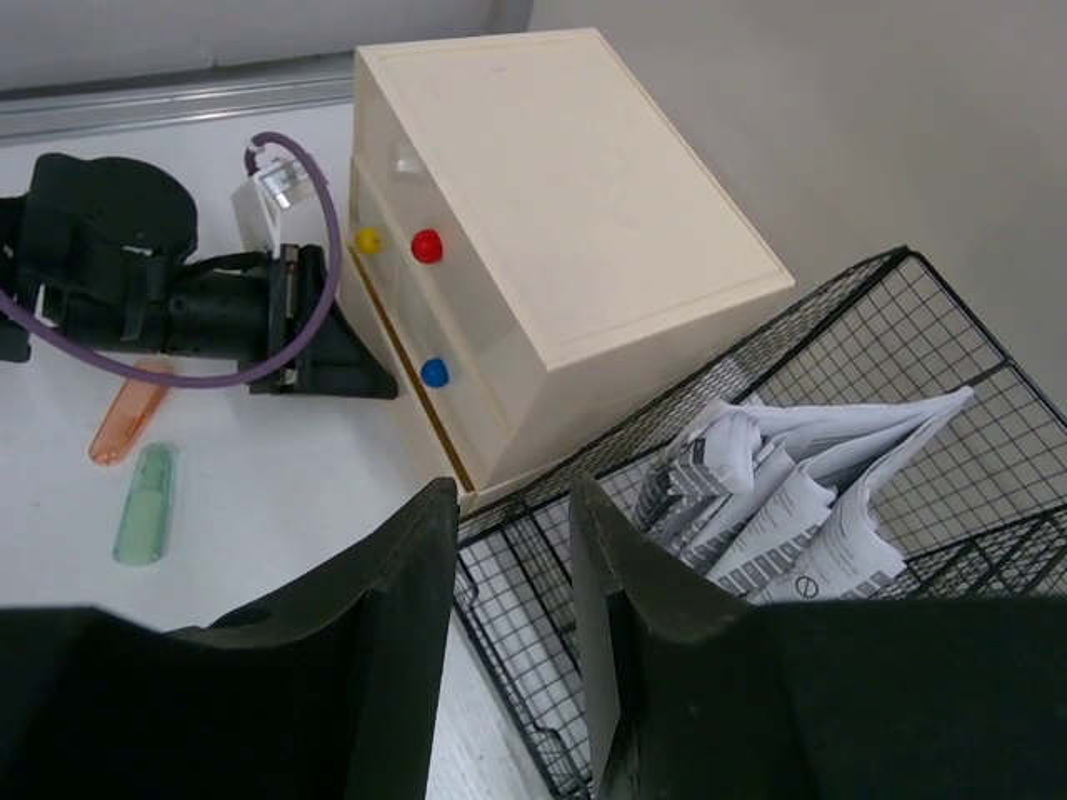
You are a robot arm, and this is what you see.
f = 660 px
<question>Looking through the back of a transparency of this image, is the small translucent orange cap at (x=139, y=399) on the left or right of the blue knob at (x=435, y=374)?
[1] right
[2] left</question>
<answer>1</answer>
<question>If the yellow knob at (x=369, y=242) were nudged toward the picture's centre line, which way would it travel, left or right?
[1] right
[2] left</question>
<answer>1</answer>
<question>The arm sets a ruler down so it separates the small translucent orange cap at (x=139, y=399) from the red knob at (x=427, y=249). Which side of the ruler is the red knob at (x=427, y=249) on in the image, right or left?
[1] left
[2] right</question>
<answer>2</answer>
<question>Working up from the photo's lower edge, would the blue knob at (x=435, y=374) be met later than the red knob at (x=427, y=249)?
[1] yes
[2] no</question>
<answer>2</answer>
